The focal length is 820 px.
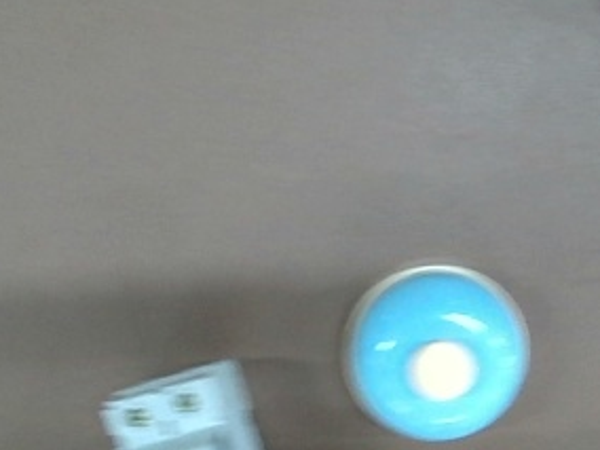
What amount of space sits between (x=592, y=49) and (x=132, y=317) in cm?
19.4

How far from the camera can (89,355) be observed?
31.2 centimetres

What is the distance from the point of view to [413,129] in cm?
29.7

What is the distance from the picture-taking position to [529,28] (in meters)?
0.29

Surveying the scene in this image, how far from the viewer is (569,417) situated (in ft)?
0.97

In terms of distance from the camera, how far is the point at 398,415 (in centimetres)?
27.1

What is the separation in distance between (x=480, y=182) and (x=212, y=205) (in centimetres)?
9.8

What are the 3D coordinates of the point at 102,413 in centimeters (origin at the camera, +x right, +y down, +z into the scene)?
(-7.5, 7.2, 31.2)

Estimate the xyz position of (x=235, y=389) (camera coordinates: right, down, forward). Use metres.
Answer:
(-0.023, 0.059, 0.293)

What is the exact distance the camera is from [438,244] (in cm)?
29.8

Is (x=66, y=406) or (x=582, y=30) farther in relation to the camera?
(x=66, y=406)

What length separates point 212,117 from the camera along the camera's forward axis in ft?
1.00

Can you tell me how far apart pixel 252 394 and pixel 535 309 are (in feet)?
0.36

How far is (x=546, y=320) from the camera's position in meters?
0.29

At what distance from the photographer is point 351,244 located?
30.1cm

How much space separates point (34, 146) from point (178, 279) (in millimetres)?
71

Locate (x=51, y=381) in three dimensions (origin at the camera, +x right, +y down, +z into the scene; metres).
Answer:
(-0.093, 0.059, 0.313)

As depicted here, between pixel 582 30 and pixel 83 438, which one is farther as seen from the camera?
pixel 83 438

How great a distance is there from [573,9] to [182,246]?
0.17m

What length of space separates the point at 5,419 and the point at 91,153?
0.11 meters
